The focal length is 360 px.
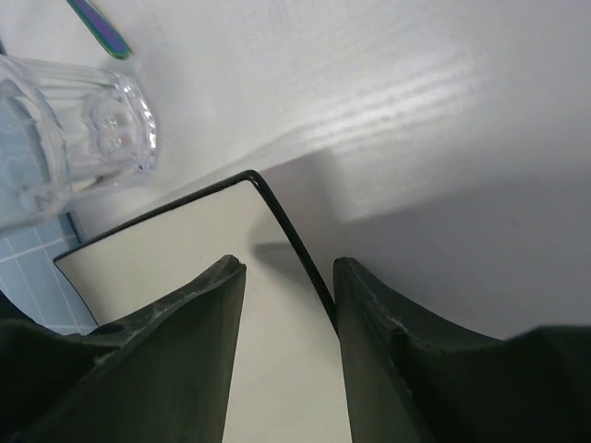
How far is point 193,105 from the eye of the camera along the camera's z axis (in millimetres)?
170

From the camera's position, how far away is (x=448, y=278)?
127mm

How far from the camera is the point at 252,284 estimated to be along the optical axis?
0.592ft

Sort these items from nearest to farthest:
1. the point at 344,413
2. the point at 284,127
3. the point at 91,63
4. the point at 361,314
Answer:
the point at 361,314
the point at 284,127
the point at 344,413
the point at 91,63

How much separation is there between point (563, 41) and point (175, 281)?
0.653ft

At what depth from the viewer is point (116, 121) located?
18.0 centimetres

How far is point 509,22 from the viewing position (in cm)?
9.6

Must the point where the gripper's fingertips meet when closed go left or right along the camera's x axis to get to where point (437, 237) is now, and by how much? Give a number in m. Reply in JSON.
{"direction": "right", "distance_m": 0.052}

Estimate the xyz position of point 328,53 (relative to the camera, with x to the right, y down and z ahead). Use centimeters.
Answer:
(1.2, -5.8, 12.7)

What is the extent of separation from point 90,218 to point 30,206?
10.8 cm

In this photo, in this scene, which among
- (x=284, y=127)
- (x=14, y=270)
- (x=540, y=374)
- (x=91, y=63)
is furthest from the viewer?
(x=14, y=270)

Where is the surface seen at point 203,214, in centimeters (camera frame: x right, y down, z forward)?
(-4.5, -0.2, 18.0)

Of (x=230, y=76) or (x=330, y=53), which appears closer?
(x=330, y=53)

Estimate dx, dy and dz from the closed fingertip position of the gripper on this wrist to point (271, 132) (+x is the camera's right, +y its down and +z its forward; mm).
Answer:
(-7, -54, 1)

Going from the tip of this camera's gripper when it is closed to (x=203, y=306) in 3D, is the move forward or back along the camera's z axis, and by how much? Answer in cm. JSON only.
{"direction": "back", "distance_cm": 5.8}

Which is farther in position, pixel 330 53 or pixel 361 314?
pixel 330 53

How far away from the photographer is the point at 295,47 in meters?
0.13

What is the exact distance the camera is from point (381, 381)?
0.08 m

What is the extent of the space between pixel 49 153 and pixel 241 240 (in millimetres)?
89

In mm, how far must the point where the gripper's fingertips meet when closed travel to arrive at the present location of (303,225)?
18

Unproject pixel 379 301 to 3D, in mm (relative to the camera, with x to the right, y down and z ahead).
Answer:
(23, 22, 96)

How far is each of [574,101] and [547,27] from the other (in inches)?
0.80

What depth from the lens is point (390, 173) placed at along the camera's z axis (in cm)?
12.8

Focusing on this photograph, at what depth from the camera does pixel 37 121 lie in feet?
0.48

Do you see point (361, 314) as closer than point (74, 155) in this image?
Yes

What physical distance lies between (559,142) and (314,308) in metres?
0.11

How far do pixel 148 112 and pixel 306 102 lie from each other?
0.317 feet
